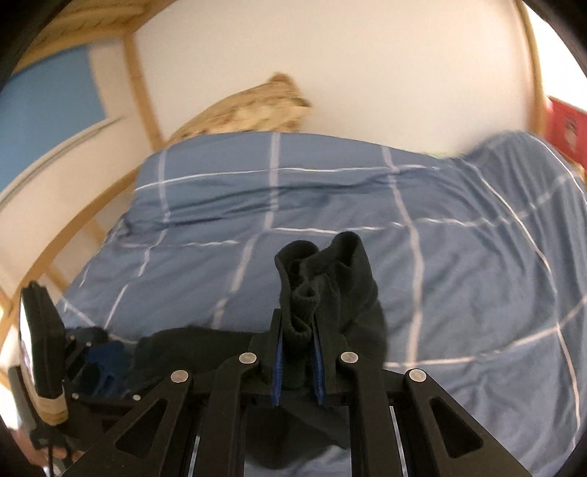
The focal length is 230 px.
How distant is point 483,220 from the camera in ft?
1.245

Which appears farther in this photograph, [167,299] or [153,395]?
[167,299]

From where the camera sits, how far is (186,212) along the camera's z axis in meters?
0.587

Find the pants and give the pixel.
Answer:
(323, 271)

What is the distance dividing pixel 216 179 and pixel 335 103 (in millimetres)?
541

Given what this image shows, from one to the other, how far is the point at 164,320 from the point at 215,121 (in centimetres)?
53.7

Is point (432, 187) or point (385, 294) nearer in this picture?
point (385, 294)

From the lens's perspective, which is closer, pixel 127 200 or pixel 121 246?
pixel 121 246

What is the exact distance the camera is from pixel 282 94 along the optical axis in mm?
507

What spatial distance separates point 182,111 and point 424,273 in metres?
1.174

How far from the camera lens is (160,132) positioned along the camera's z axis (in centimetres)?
94.1

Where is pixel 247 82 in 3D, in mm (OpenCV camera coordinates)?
(-200, -694, 713)

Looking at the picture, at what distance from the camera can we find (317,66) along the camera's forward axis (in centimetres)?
62.7

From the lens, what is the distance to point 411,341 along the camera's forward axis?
27.1 cm

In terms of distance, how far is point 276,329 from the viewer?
9.4 centimetres

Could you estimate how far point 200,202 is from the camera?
22.57 inches

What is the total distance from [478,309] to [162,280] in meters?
0.615

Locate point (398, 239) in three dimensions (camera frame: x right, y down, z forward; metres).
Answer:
(0.185, -0.024, 0.382)
